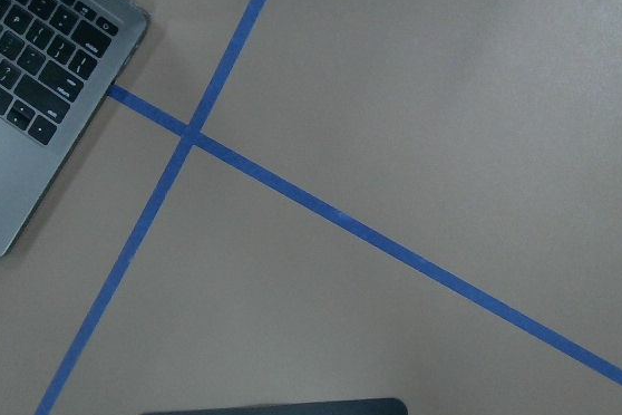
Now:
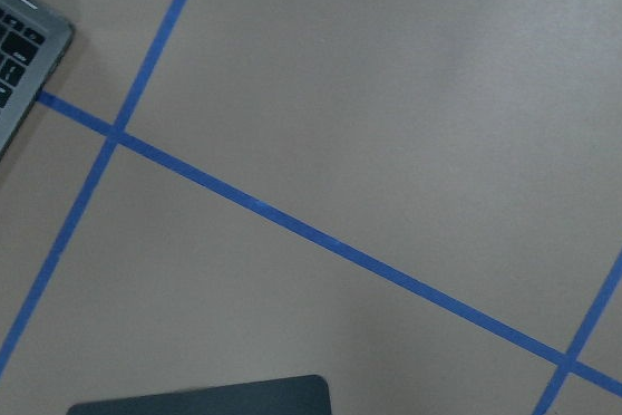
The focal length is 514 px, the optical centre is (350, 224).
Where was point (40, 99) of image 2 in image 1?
[112, 94]
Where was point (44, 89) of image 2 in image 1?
[116, 84]
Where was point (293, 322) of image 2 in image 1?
[372, 342]
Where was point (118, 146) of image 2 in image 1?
[194, 148]
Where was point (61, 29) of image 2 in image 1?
[136, 19]
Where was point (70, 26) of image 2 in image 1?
[145, 16]
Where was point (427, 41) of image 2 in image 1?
[535, 46]
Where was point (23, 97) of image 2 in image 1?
[95, 91]
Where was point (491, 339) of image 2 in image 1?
[583, 371]
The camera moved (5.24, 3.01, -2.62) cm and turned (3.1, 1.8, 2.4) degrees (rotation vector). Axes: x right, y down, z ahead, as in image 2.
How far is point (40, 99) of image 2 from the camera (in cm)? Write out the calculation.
Same point in image 1: (112, 94)
Lens distortion: small
Corrected for the turn = (112, 94) rotated by (-3.1, -1.8, -2.4) degrees = (90, 132)
Disparity in x = 90 - 40 = 50 px
Pixels from centre = 90 - 350 = -260 px
Depth = (focal length · move right - pixels from centre · move ahead) / disparity = (514 · 5.24 - (-260) · (-2.62)) / 50 = (2693.36 - 681.2) / 50 = 2012.16 / 50 = 40.2 cm
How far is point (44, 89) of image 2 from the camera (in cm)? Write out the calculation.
Same point in image 1: (116, 84)
Lens distortion: small
Corrected for the turn = (116, 84) rotated by (-3.1, -1.8, -2.4) degrees = (94, 122)
Disparity in x = 94 - 44 = 50 px
Pixels from centre = 94 - 350 = -256 px
Depth = (focal length · move right - pixels from centre · move ahead) / disparity = (514 · 5.24 - (-256) · (-2.62)) / 50 = (2693.36 - 670.72) / 50 = 2022.64 / 50 = 40.5 cm
